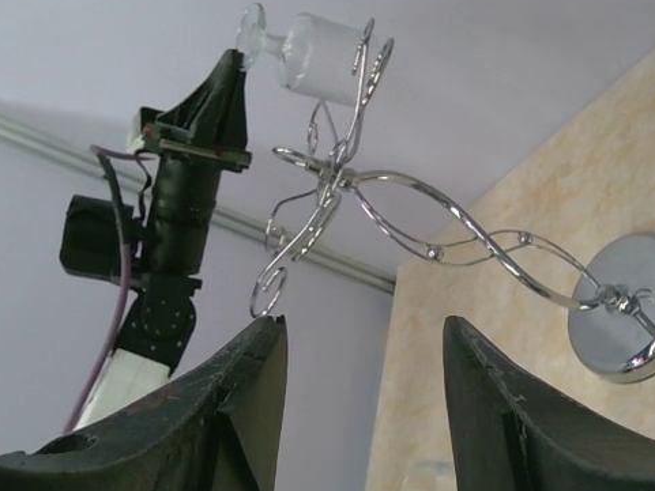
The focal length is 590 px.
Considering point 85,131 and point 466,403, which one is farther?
point 85,131

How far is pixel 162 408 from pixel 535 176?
788mm

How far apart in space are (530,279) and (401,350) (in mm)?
542

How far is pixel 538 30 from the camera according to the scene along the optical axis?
683 mm

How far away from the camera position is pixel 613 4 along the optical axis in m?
0.636

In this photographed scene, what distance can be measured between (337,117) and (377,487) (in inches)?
21.98

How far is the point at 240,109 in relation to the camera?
515mm

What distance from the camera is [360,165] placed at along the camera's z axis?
3.071 ft

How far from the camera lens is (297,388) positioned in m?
1.028

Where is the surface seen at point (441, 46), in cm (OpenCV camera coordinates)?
(14.5, -25.0, 73.0)

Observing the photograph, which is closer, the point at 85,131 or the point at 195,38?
the point at 195,38

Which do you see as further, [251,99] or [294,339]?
[294,339]

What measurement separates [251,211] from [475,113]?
0.462 meters

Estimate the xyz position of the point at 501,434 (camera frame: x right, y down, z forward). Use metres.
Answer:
(0.024, 0.026, 0.080)

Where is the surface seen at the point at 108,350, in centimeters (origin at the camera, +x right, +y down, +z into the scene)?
(-18.3, 8.8, 50.9)

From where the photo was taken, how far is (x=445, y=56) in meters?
0.738

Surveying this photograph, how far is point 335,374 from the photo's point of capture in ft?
3.502

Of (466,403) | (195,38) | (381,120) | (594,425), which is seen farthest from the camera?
(381,120)

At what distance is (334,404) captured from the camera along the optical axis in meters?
1.039

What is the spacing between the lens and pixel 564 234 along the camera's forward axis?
68.7cm

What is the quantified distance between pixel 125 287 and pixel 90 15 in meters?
0.459

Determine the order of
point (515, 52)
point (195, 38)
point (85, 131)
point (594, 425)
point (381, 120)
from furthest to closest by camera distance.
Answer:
point (85, 131) > point (381, 120) > point (195, 38) > point (515, 52) > point (594, 425)

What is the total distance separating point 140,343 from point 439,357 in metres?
0.481
